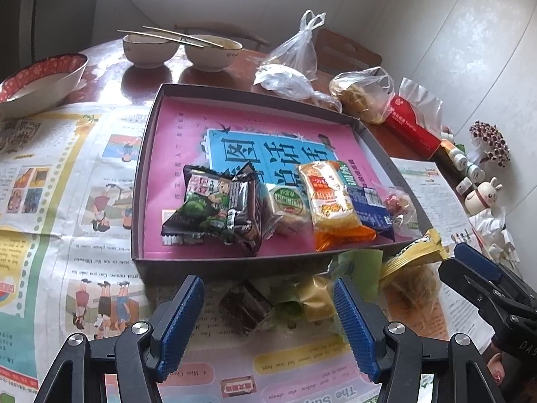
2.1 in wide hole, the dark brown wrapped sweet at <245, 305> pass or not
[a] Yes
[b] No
[a] Yes
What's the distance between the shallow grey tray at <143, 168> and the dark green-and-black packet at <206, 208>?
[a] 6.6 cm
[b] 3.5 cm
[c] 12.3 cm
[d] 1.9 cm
[a] 6.6 cm
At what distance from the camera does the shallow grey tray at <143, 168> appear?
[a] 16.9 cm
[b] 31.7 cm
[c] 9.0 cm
[a] 16.9 cm
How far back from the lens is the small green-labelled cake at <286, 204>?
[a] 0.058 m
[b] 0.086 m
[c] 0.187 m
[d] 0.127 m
[c] 0.187 m
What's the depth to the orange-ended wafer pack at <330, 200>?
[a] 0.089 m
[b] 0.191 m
[b] 0.191 m
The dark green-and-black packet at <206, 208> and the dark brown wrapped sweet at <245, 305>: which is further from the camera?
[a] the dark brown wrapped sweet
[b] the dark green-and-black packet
[b] the dark green-and-black packet
